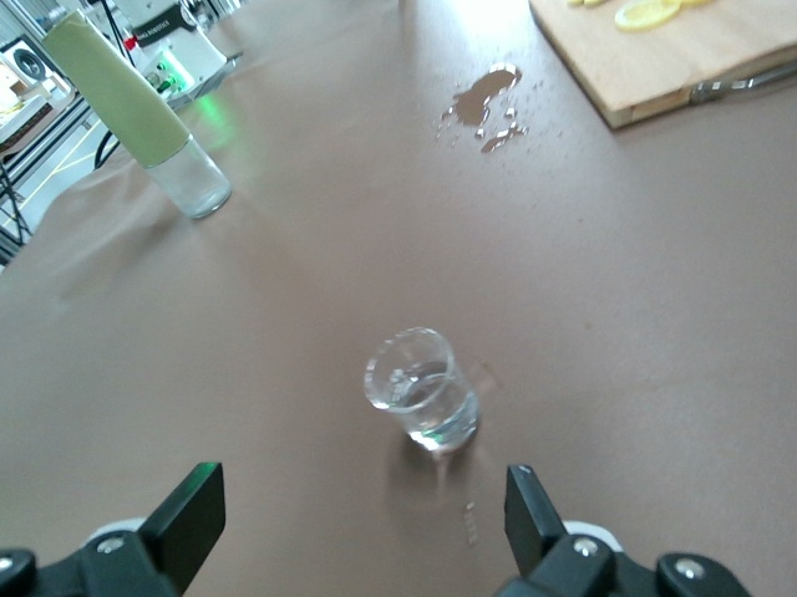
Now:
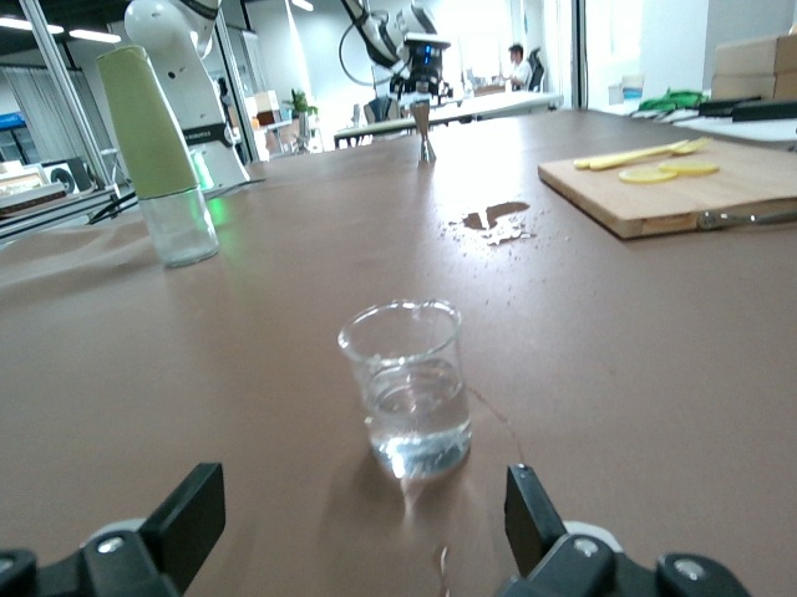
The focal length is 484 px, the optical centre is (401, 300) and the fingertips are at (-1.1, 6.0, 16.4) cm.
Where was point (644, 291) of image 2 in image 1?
[627, 212]
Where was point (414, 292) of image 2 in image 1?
[419, 234]
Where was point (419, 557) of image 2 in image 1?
[452, 514]
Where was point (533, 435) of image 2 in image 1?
[531, 403]
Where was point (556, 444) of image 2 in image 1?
[551, 411]
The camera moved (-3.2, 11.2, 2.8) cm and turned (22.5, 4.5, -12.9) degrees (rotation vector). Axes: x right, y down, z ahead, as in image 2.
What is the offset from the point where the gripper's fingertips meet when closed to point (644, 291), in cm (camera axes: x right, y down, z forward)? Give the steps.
Same point in image 1: (627, 212)
Lens distortion: small
With the camera's turn undone = (627, 212) rotated by (-22.5, -4.5, 12.9) degrees = (580, 452)
Parallax in y = 452 - 291 = 161 px
Pixels from centre = 452 - 300 = 152 px
Depth = (focal length · move down - pixels from centre · move ahead) / parallax = (484 · 11.2 - 152 · 2.8) / 161 = (5420.8 - 425.6) / 161 = 4995.2 / 161 = 31.0 cm
Right of the camera = (x - centre x) · depth / focal length = (644 - 401) · 31.0 / 484 = 15.6 cm
Down from the camera = (y - centre y) · depth / focal length = (291 - 300) · 31.0 / 484 = -0.6 cm
Offset = (right, down, depth) - fingertips = (15.6, -0.6, 31.0) - (-1.1, 6.0, 16.4) = (16.7, -6.6, 14.6) cm
Between the fingers? no
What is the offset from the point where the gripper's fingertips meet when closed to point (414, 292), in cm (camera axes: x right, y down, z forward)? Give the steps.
Same point in image 1: (419, 234)
Lens distortion: small
With the camera's turn undone = (419, 234) rotated by (-22.5, -4.5, 12.9) degrees = (373, 427)
Parallax in y = 427 - 292 = 135 px
Pixels from centre = 427 - 300 = 127 px
Depth = (focal length · move down - pixels from centre · move ahead) / parallax = (484 · 11.2 - 127 · 2.8) / 135 = (5420.8 - 355.6) / 135 = 5065.2 / 135 = 37.5 cm
Right of the camera = (x - centre x) · depth / focal length = (414 - 401) · 37.5 / 484 = 1.0 cm
Down from the camera = (y - centre y) · depth / focal length = (292 - 300) · 37.5 / 484 = -0.6 cm
Offset = (right, down, depth) - fingertips = (1.0, -0.6, 37.5) - (-1.1, 6.0, 16.4) = (2.1, -6.6, 21.1) cm
Between the fingers? no
